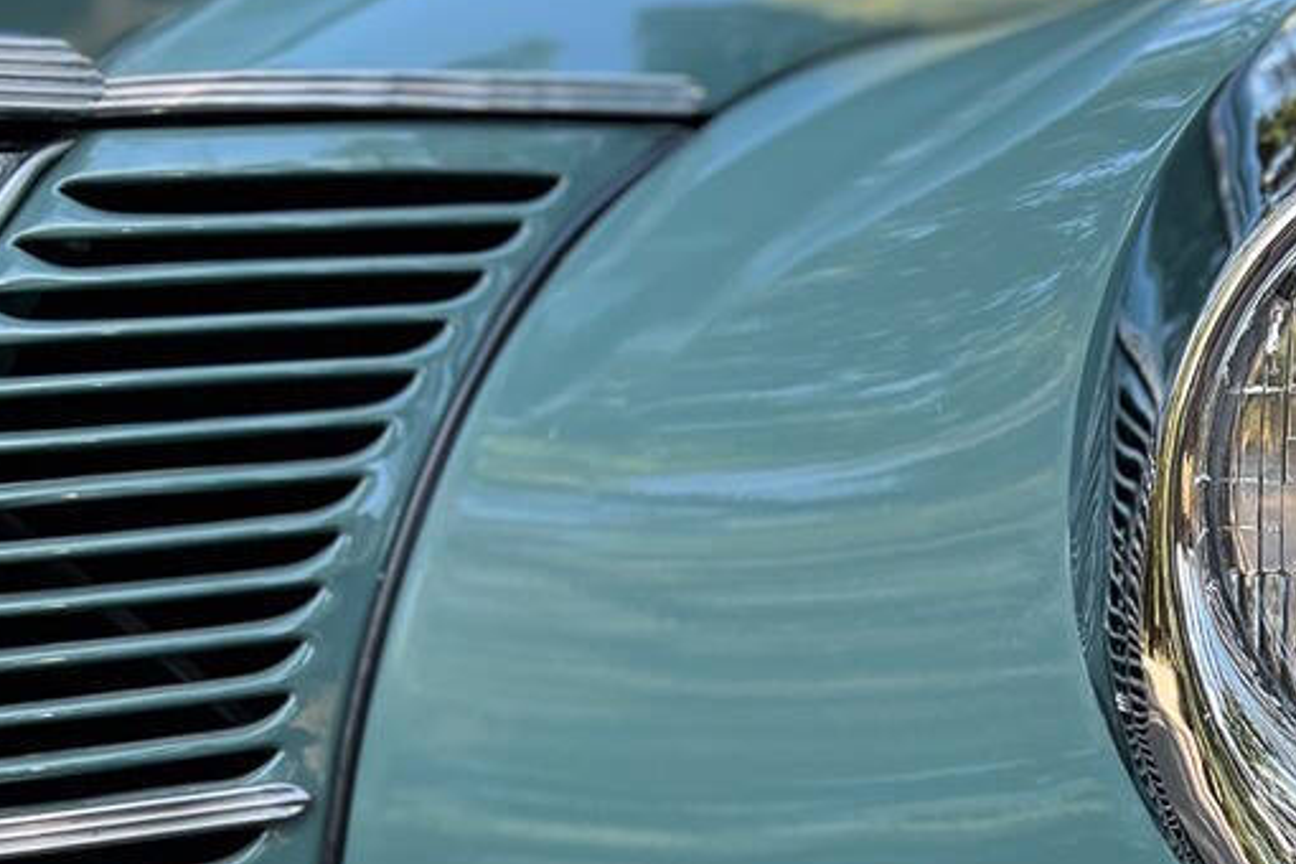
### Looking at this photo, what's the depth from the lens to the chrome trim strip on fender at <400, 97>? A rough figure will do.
The camera is 49 in from the chrome trim strip on fender at <400, 97>.

